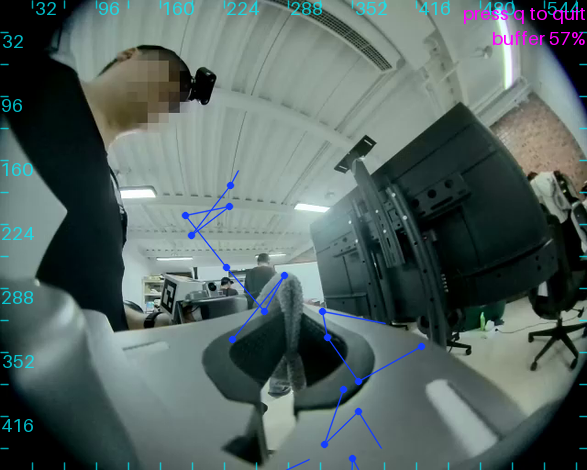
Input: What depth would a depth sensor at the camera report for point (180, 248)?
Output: ~12.7ft
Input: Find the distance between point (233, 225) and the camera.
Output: ~11.0ft
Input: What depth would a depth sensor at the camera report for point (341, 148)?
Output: ~5.8ft
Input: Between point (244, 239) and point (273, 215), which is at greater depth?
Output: Point (244, 239)
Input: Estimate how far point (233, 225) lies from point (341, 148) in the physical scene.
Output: ~9.5ft
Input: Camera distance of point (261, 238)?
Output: ~13.7ft
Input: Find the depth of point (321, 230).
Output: ~3.3ft
